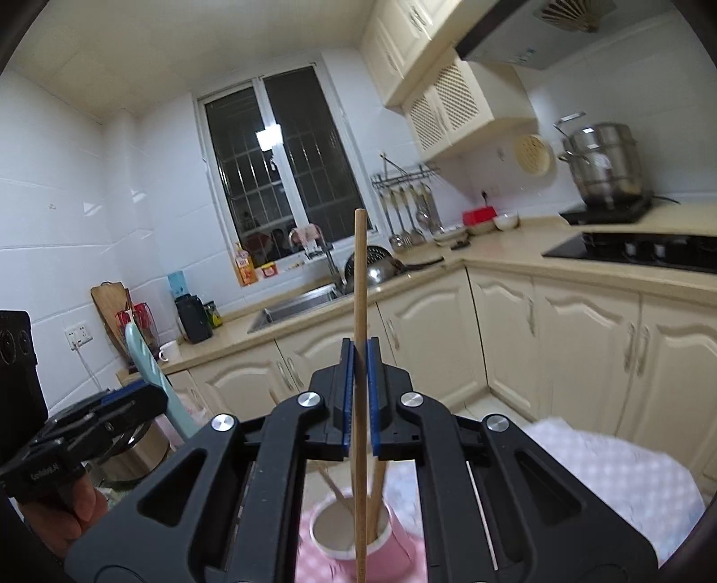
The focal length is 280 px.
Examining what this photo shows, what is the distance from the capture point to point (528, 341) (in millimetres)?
872

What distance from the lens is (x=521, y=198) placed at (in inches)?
52.54

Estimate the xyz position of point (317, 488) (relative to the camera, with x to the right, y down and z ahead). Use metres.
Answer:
(-0.203, 0.995, 1.005)

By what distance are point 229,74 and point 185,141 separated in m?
0.59

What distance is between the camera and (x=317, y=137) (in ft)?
5.29

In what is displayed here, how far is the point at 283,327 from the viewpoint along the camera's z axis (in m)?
1.02

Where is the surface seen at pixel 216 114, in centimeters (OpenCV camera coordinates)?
(-98.0, -109.7, 145.4)

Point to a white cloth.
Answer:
[628, 476]

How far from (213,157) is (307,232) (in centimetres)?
86.8

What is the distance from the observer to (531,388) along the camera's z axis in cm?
91.4

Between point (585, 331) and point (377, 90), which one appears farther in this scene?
point (377, 90)

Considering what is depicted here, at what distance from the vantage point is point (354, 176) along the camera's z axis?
66.18 inches

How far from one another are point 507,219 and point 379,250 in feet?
2.52

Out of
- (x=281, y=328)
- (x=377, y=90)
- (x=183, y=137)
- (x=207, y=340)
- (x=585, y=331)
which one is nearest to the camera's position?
(x=585, y=331)

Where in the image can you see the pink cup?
[392,557]

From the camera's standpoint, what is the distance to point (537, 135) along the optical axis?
1022 mm

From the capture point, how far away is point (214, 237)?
4.766 feet

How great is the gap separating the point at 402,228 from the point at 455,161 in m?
0.62

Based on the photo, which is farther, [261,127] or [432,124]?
[261,127]
